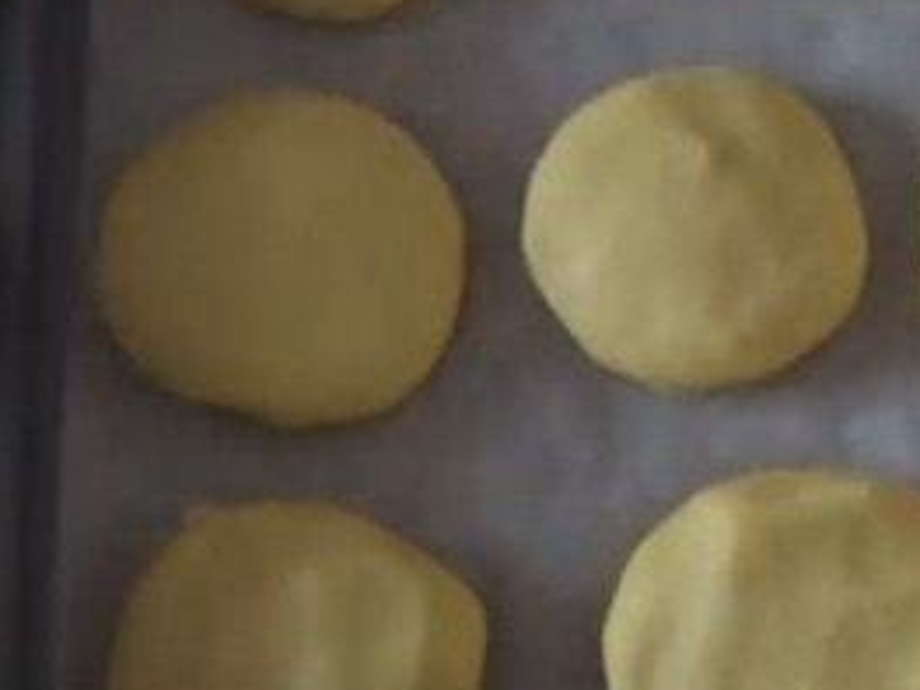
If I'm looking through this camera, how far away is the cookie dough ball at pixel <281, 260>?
24.5 in.
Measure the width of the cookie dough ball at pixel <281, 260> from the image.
1.9 in.
